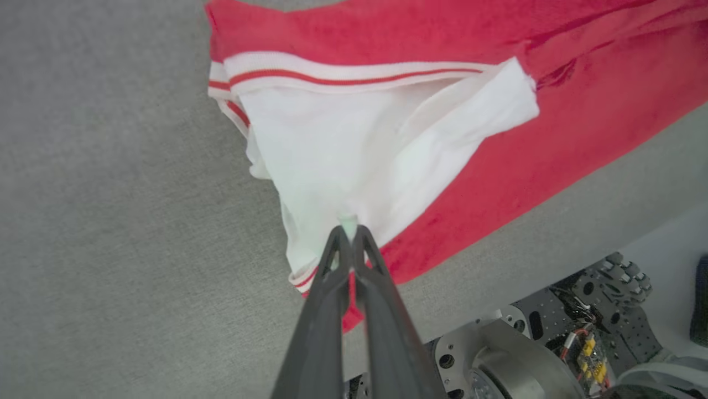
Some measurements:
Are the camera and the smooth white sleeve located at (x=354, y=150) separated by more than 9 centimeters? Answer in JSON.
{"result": true}

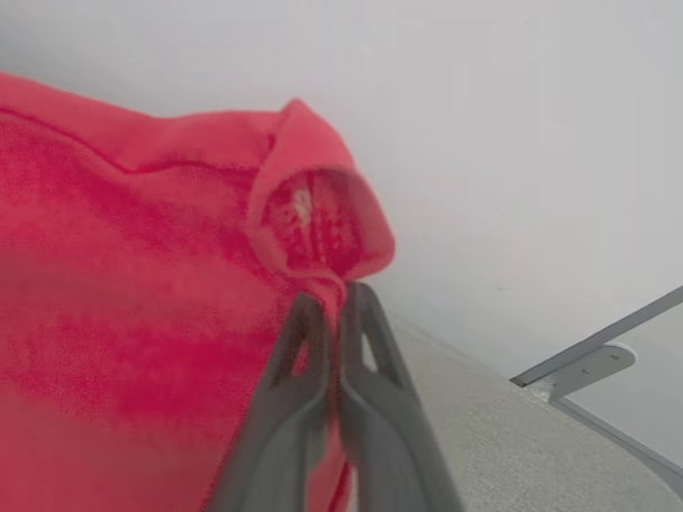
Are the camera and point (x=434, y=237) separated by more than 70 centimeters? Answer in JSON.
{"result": false}

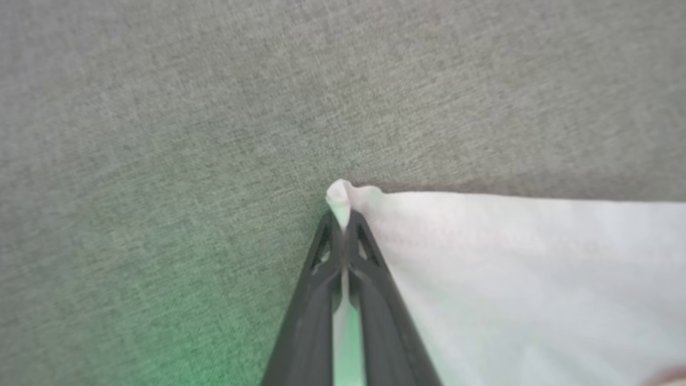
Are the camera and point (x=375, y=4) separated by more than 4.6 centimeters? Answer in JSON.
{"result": true}

